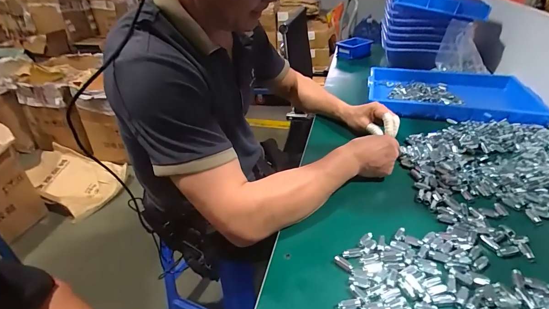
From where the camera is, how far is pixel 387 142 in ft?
1.855

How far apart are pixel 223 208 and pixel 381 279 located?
0.234m

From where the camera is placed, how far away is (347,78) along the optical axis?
107.7 cm

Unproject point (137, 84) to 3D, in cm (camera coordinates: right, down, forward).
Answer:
(-19.0, -9.7, 43.2)

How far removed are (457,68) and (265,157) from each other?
0.742 meters

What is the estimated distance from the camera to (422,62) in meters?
1.105

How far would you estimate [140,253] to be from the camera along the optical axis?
4.848ft

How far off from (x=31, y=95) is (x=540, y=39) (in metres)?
2.273

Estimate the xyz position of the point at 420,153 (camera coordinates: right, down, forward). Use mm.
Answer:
(301, -3, 630)

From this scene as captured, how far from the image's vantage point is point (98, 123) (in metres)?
1.732

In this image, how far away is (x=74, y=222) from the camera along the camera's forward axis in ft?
5.046

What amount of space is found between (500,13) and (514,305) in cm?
99.9

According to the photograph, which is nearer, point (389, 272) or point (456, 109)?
point (389, 272)

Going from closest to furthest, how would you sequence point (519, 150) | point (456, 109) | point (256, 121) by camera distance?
point (519, 150) < point (456, 109) < point (256, 121)

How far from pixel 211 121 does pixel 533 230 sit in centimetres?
52.3

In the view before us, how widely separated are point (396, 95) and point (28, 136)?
7.052ft

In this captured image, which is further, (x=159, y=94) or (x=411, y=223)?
(x=411, y=223)

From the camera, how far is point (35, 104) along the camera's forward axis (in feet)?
5.687

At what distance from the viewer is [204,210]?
1.476ft

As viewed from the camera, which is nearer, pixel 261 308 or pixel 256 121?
pixel 261 308

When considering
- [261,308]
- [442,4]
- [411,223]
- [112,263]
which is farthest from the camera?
[112,263]

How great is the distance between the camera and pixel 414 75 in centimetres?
100.2

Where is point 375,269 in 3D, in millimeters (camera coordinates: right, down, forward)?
(136, 156, 415)
